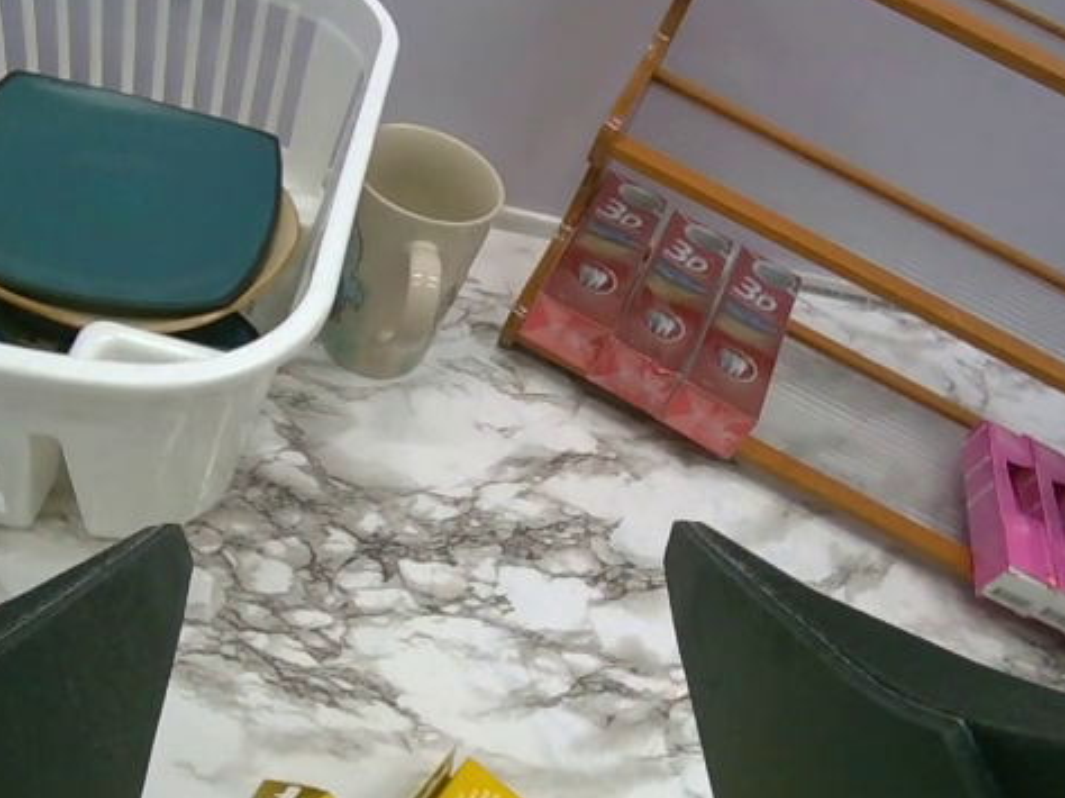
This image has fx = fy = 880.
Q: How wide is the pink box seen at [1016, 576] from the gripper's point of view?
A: I'd say 49 mm.
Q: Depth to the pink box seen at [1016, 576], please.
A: Close to 566 mm.
